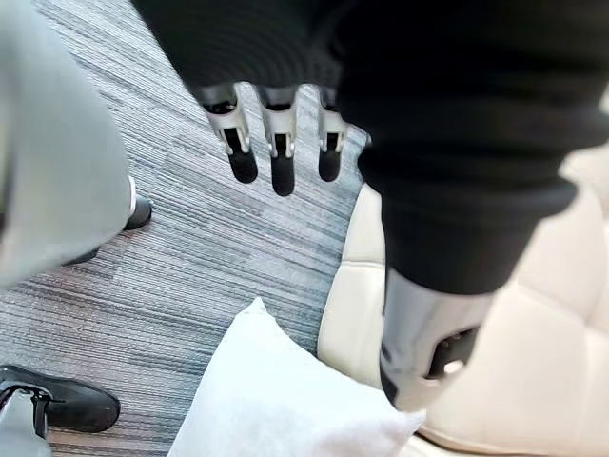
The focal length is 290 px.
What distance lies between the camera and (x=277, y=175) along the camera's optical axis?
0.178 metres

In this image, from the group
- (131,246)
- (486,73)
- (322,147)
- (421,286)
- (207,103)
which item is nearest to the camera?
(486,73)

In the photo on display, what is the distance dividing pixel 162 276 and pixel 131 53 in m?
0.397

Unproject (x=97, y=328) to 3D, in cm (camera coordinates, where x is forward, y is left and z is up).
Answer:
(46.2, 34.4, -14.6)

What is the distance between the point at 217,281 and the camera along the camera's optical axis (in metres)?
0.556

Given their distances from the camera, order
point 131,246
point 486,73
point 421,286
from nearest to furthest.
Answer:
point 486,73 → point 421,286 → point 131,246

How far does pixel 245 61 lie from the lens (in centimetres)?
7.1

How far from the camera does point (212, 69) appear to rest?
0.076 meters

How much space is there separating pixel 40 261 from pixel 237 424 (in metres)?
0.308

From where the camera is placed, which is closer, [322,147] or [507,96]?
[507,96]

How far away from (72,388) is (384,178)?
59.1 cm

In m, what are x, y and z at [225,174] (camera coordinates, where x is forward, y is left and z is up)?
(0.577, 0.174, 0.125)

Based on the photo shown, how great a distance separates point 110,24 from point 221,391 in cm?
63.9

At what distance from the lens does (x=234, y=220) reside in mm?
577

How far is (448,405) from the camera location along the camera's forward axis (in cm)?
32.5

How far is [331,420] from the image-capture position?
0.305 metres

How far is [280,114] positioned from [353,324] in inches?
17.69

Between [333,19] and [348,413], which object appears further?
[348,413]

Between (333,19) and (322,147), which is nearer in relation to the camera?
(333,19)

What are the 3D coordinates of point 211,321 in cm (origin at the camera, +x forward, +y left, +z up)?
(54.7, 19.2, -15.9)

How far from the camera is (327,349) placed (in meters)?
0.572

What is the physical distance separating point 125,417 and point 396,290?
0.588 meters

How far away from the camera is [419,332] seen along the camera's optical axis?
2.82 inches
